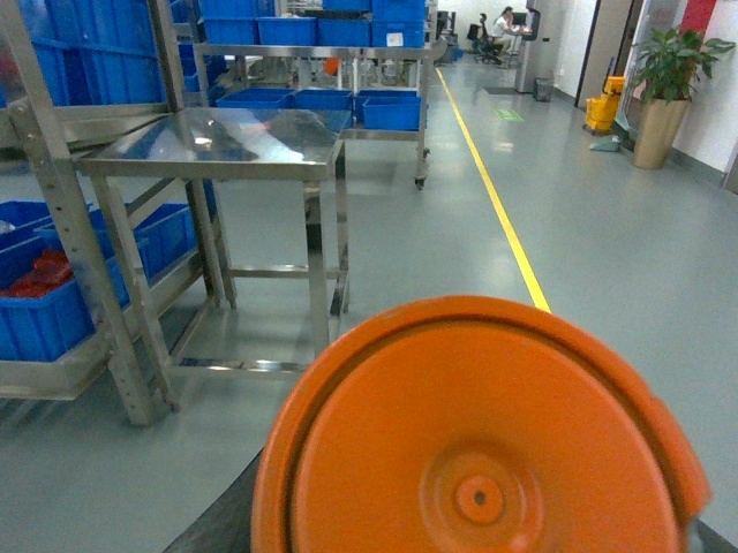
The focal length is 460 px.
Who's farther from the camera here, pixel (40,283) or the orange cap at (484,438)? pixel (40,283)
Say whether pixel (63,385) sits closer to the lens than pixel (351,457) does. no
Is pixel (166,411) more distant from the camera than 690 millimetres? yes
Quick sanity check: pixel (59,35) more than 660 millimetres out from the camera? yes
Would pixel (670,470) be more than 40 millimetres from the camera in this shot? yes
